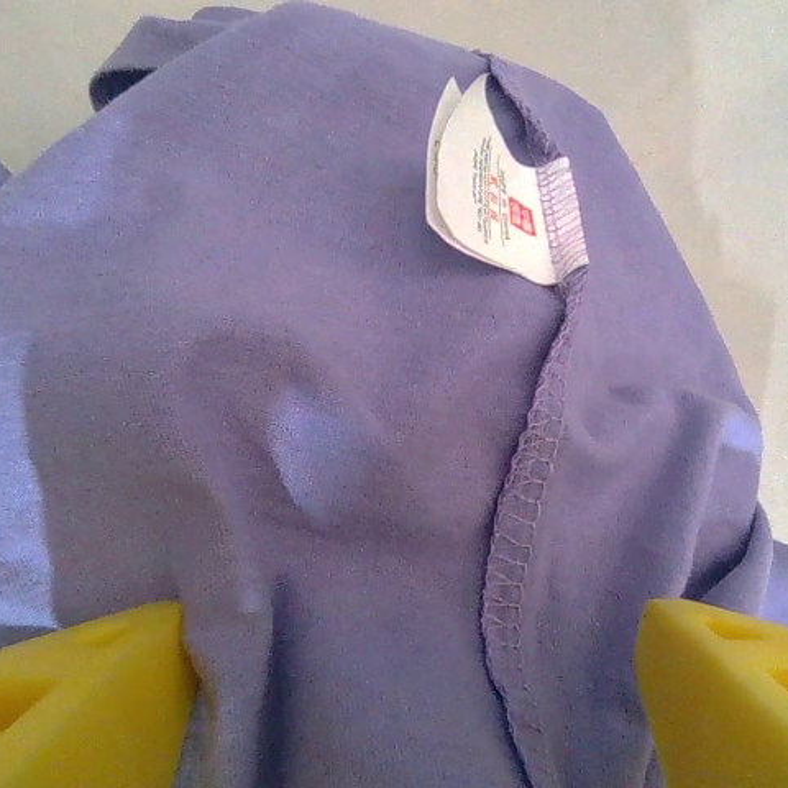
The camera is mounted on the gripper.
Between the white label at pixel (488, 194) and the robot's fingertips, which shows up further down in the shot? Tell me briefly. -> In the shot, the robot's fingertips appear further down.
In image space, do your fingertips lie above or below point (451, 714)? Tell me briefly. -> The fingertips appear above point (451, 714) in the shot.
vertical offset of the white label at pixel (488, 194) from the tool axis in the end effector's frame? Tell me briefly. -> Move 54 millimetres up.
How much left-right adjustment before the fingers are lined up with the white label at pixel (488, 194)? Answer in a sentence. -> Measured sideways from the fingers, the position of the white label at pixel (488, 194) is 13 millimetres to the right.
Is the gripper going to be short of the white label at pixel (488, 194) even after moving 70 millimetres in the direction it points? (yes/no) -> No
